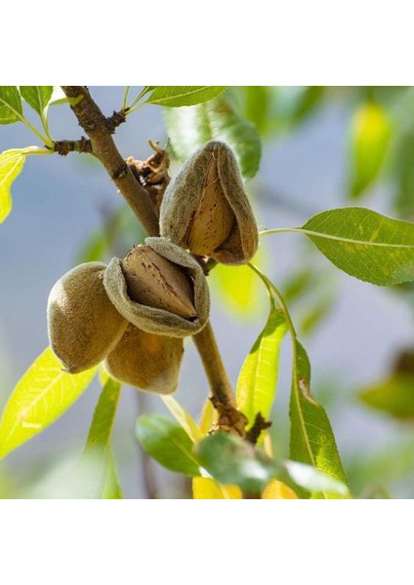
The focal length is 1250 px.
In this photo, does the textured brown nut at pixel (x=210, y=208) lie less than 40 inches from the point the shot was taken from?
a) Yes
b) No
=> a
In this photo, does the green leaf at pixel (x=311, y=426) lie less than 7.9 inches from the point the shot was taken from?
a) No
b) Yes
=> a
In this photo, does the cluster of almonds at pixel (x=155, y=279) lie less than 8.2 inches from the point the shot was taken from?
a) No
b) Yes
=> a
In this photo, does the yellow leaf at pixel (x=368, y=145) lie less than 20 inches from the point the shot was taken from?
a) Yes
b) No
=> b
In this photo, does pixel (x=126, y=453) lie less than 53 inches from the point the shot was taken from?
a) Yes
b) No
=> a
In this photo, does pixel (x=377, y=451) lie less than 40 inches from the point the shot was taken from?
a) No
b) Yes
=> b
